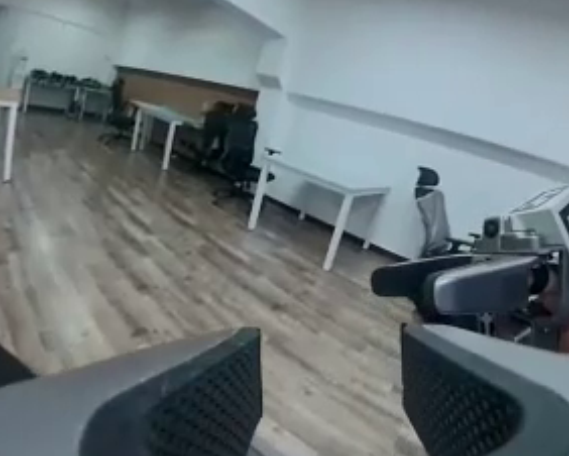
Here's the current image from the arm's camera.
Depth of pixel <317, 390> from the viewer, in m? Roughly 1.365 meters.
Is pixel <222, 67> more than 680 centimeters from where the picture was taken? No
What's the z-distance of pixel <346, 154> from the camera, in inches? Close to 129.6 inches.
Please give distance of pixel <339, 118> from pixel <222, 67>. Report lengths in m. Around 2.154 meters, point to point.
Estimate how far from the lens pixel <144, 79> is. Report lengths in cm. It's 540.9 centimeters away.
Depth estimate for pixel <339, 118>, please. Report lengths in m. Approximately 3.275 meters.
